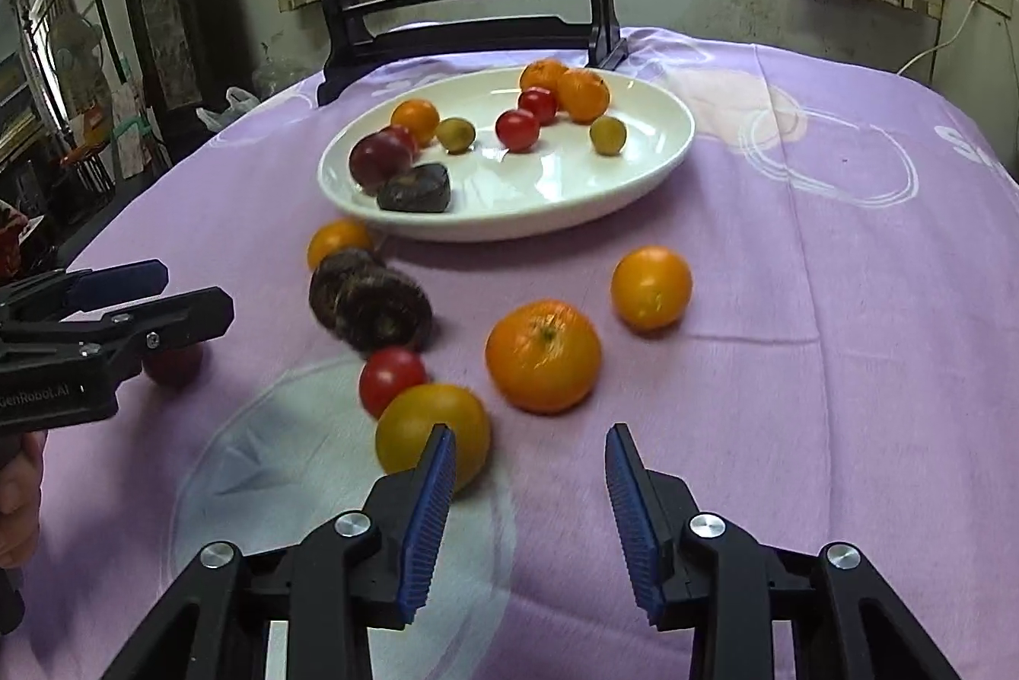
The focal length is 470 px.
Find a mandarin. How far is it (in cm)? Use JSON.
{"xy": [543, 355], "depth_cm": 16.3}
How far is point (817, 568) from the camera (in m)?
0.07
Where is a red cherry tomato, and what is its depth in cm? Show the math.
Position in the image: (391, 380)
Endpoints: (359, 398), (418, 354)
Span in the image = sqrt((418 - 359)^2 + (398 - 354)^2) = 74 px
Physical span: about 2.8 cm
Distance = focal length * physical span / span in the image = 470 * 2.8 / 74 = 17.8 cm
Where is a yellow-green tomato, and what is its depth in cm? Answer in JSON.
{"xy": [413, 418], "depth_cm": 14.4}
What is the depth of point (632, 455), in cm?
10.4
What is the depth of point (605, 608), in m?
0.12
